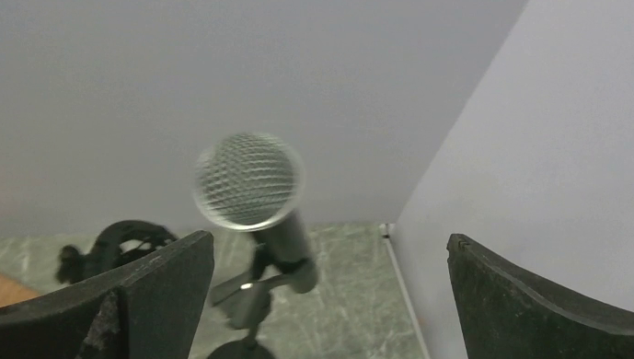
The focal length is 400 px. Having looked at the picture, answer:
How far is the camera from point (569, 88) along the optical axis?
0.410 metres

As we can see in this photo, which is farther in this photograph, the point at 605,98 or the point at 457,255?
the point at 605,98

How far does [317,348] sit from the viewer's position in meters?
0.588

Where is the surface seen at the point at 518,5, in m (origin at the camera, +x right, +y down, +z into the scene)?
(0.241, -0.209, 0.466)

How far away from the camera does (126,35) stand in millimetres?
425

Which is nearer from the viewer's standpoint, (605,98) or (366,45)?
(605,98)

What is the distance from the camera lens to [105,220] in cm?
63.0

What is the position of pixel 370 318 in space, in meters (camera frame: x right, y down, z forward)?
(0.087, 0.225, 0.637)

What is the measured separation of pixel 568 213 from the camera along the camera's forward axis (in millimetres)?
408

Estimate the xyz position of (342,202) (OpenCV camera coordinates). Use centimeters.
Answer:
(4.7, 4.2, 71.1)

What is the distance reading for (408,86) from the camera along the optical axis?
1.758 feet

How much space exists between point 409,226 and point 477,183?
0.679 ft

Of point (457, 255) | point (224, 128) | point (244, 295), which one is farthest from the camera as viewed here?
point (224, 128)

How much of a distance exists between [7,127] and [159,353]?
19.60 inches

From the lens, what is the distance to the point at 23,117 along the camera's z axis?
18.74 inches

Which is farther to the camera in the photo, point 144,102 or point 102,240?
point 144,102

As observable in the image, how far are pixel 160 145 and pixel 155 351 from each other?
18.77 inches

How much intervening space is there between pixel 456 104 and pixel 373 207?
0.253 m

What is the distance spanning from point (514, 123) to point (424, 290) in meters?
0.333

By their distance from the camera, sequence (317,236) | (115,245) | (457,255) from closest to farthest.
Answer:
1. (457,255)
2. (115,245)
3. (317,236)

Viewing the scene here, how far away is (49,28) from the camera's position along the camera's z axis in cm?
40.7

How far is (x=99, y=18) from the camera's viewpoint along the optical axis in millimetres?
408

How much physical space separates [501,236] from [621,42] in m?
0.254
